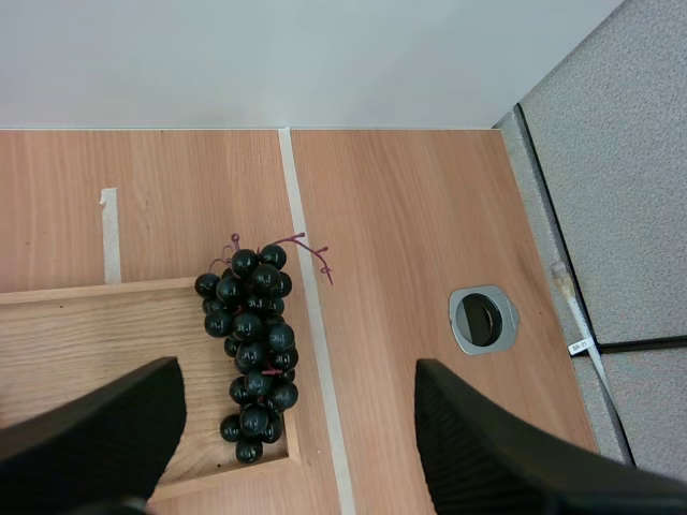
Give me the range from the camera to the grapes at column 248, row 349. Answer in a sentence. The grapes at column 248, row 349 lies at roughly 0.297 metres from the camera.
0.2 metres — is point column 230, row 495 closer than that to the camera? No.
Straight-line distance, the grapes at column 248, row 349 to point column 647, row 26? Answer in a sentence. Going straight from the grapes at column 248, row 349 to point column 647, row 26 covers 0.406 metres.
